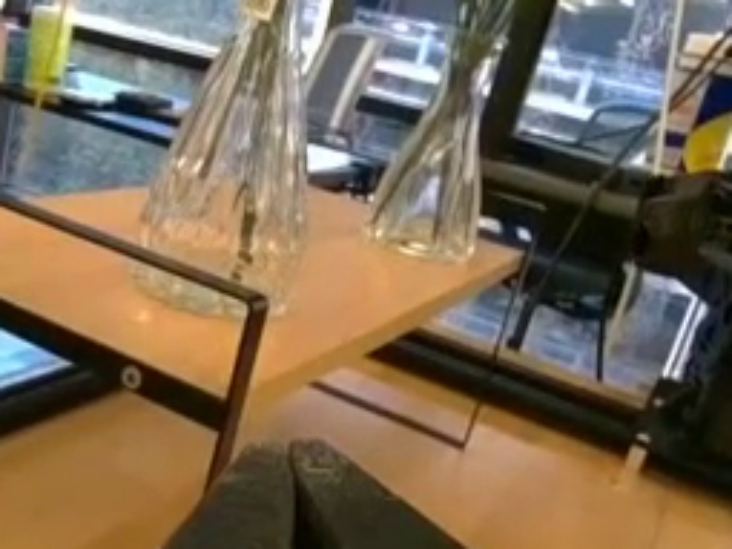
Question: Point <325, 329> — depth? Measure in mm. Answer in JSON.
Answer: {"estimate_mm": 358}

Question: For this image, determine the depth of point <420, 159>. Measure in mm. Answer in JSON.
Answer: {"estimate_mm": 553}

Question: Is point <670, 432> nearer than 1000 mm to the camera or not? Answer in JSON.
Answer: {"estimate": true}

Question: what depth is point <325, 162> at
Measure in mm. Answer in JSON.
Answer: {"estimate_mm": 2220}

Question: How far from the camera would you say point <380, 369> is? Measure in mm. Answer in JSON.
Answer: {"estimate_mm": 786}

Question: what depth is point <343, 185> at
Measure in mm. Answer in JSON.
Answer: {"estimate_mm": 2186}

Question: If you stretched a string from point <380, 369> straight to point <343, 185>, how long would it be? Measure in mm. Answer in JSON.
Answer: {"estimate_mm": 1430}

